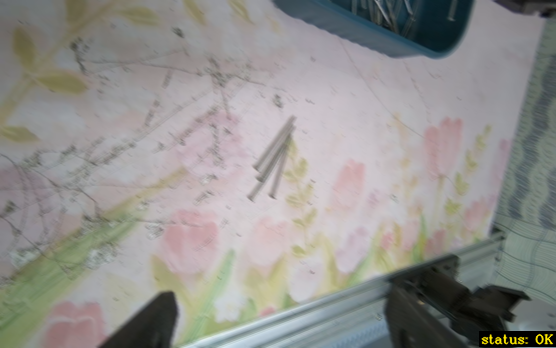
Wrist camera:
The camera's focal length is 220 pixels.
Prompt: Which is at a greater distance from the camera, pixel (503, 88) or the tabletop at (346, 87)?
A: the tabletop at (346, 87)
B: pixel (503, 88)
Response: B

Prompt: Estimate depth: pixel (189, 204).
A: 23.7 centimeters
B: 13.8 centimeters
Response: A

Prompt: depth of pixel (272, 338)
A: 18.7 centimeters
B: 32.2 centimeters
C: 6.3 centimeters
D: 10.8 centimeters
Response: B

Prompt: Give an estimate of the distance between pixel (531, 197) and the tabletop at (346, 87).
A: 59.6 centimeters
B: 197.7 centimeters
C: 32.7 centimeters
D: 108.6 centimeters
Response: A

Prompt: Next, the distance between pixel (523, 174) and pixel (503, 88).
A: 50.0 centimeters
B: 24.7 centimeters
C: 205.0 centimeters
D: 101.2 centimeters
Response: B

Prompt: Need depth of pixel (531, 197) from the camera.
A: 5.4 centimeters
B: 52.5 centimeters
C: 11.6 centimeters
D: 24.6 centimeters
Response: B

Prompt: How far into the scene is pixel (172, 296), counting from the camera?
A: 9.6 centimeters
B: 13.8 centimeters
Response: A

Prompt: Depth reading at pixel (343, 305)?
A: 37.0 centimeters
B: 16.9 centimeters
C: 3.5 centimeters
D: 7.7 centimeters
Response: A

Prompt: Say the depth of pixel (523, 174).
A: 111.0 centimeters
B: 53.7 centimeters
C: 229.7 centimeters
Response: B

